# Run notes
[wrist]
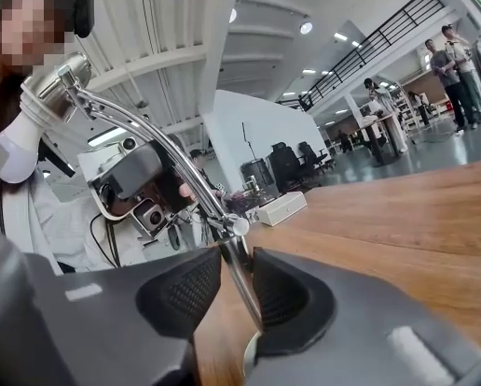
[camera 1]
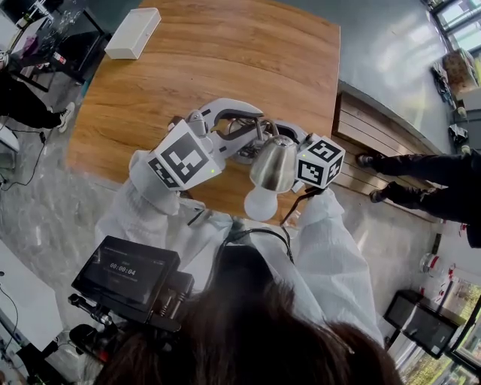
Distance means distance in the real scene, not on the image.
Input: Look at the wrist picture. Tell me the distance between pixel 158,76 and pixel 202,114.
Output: 1.27m
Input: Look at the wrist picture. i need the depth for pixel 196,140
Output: 4.41m
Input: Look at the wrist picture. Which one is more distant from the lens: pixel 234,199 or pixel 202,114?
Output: pixel 202,114
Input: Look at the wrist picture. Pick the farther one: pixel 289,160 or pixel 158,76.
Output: pixel 289,160
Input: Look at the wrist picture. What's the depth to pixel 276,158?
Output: 2.87m
